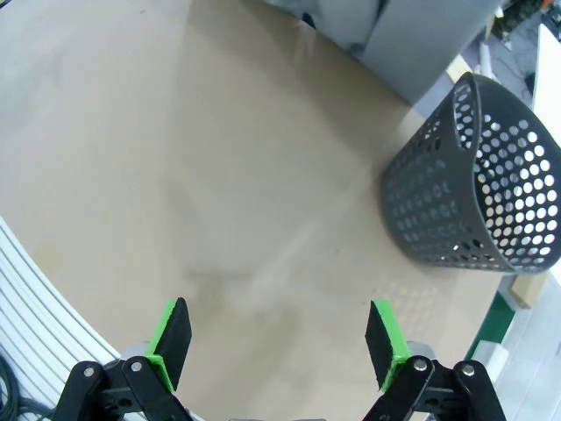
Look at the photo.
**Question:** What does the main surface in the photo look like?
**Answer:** It is a smooth, plain, light brown surface that is mostly empty.

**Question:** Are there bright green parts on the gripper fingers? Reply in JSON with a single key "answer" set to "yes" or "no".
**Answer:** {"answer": "yes"}

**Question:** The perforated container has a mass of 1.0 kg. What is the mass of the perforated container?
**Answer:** The perforated container has a mass of 1.0 kg.

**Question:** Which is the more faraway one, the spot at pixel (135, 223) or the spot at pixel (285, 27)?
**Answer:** The spot at pixel (285, 27)

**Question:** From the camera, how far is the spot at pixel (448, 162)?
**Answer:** About 28 centimeters

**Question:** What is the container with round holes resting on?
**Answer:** The container with round holes is resting on the beige surface.

